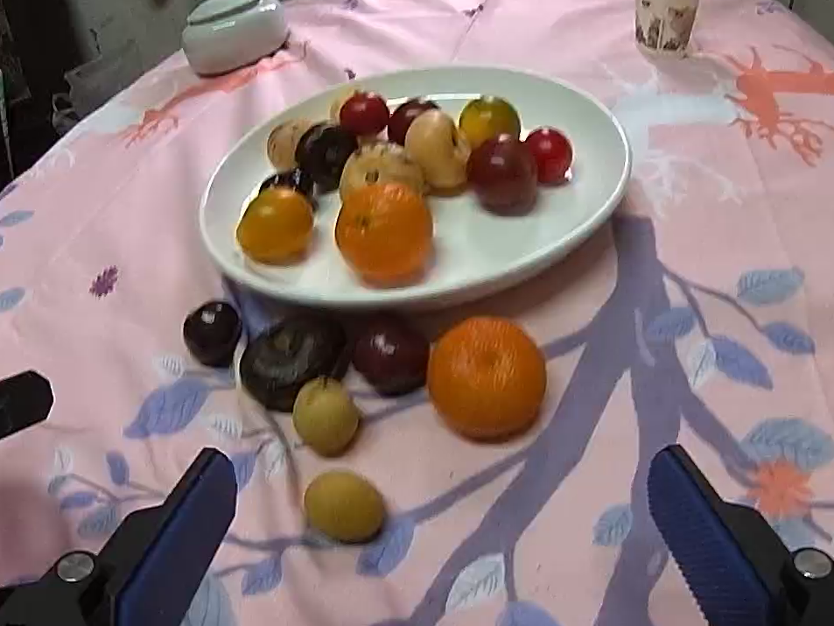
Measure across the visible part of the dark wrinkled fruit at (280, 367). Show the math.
Real span ~ 4.9 cm
Edges: (248, 391), (341, 324)
Apparent span = sqrt((341 - 248)**2 + (391 - 324)**2) = 115 px
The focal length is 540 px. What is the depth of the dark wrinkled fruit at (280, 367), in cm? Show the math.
Distance from the camera = focal length * real span / apparent span = 540 * 4.9 / 115 = 23.0 cm
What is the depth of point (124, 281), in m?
0.310
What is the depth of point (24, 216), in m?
0.393
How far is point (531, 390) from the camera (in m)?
0.193
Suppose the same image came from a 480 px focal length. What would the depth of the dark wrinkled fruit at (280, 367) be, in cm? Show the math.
Distance from the camera = focal length * real span / apparent span = 480 * 4.9 / 115 = 20.5 cm
